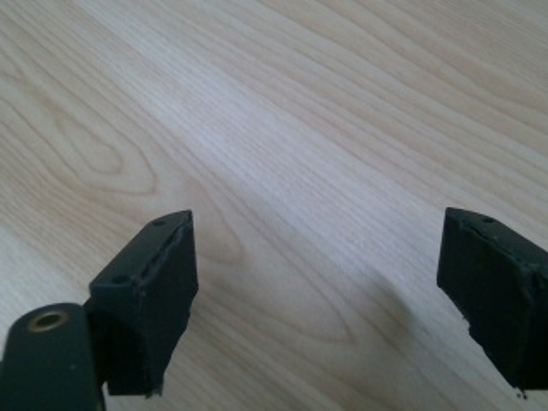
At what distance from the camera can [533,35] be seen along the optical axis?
6.89 inches

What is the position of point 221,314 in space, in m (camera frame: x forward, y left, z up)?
(0.108, 0.015, -0.031)

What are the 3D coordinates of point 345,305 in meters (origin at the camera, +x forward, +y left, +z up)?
(0.112, -0.022, -0.030)

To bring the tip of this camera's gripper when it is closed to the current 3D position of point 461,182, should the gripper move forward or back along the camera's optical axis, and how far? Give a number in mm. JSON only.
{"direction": "forward", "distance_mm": 23}

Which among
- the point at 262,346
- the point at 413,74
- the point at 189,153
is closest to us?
the point at 262,346

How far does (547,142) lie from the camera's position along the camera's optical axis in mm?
147

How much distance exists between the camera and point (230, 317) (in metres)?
0.11

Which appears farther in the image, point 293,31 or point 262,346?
point 293,31

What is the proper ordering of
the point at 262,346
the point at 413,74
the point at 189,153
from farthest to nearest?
the point at 413,74 > the point at 189,153 > the point at 262,346

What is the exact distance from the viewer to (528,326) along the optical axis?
63mm

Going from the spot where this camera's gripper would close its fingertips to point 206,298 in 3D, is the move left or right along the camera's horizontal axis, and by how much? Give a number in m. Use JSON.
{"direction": "left", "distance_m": 0.033}

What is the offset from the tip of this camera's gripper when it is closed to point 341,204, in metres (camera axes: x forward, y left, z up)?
(0.015, -0.010, 0.007)

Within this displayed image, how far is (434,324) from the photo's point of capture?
0.11m

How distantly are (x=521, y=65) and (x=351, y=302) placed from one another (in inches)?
5.50

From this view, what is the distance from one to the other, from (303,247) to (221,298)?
3.0 cm

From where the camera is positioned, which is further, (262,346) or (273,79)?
(273,79)

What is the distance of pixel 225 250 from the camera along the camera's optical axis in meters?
0.12

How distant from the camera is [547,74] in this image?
0.17 metres

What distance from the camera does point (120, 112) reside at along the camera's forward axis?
0.14m

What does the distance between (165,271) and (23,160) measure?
0.09 metres

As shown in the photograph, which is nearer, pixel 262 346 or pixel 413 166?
pixel 262 346

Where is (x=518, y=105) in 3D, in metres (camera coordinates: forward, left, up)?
(0.155, -0.105, 0.043)

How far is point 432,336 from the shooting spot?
0.11m

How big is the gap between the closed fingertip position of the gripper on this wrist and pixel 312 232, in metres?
0.01

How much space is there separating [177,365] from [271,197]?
0.190 feet

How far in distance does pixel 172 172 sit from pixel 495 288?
0.10 metres

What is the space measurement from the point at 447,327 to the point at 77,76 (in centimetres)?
15.5
